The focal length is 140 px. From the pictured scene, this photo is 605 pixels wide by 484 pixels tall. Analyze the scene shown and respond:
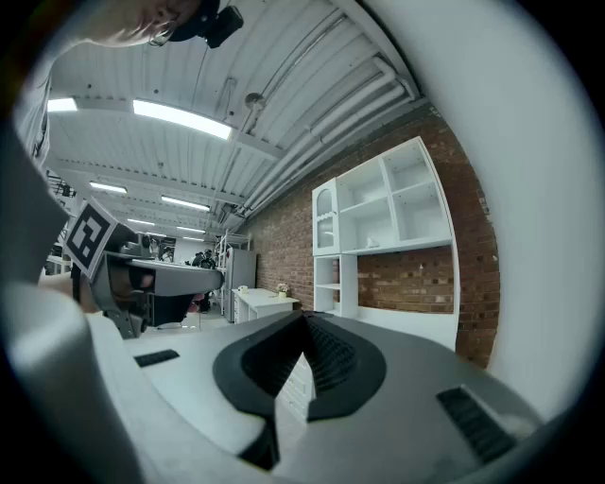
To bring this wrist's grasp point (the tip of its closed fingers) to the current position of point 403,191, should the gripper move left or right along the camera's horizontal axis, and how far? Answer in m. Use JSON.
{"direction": "right", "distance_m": 0.593}

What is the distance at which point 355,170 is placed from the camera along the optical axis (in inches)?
40.00

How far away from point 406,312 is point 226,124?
2.34 metres

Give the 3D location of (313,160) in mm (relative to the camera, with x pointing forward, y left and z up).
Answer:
(1729, -131, 1055)

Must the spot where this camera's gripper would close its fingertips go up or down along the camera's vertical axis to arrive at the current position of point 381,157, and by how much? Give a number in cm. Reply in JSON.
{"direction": "up", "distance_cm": 63.0}

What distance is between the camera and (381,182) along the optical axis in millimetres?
1059

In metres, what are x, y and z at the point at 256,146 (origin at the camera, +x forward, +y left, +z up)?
(1.745, 0.657, 1.314)

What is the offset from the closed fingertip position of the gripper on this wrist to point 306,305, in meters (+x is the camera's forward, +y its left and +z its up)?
(1.566, -0.049, -0.759)

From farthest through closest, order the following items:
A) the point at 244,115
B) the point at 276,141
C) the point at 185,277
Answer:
1. the point at 276,141
2. the point at 244,115
3. the point at 185,277

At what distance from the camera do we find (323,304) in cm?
120.7

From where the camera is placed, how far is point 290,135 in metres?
1.74

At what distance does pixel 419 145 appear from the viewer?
0.64 m

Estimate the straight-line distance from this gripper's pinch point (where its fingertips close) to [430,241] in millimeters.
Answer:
803

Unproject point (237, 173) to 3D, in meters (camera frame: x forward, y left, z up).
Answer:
(2.545, 1.307, 1.334)

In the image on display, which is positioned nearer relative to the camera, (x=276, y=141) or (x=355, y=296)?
(x=355, y=296)

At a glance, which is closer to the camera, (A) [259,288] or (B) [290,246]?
(B) [290,246]

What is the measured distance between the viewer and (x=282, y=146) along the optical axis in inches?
76.96

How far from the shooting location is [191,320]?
232.6 centimetres

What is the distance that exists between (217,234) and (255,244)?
2.49 m

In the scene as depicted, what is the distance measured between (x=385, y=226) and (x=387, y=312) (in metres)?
0.65

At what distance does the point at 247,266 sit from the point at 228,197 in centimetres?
182.3

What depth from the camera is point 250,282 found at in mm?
2854

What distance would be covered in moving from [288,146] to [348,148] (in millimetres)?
951

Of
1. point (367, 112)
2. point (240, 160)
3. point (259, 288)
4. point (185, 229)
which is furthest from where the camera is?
point (185, 229)

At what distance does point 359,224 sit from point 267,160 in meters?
1.94

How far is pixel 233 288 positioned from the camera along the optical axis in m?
2.62

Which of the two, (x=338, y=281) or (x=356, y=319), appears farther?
(x=338, y=281)
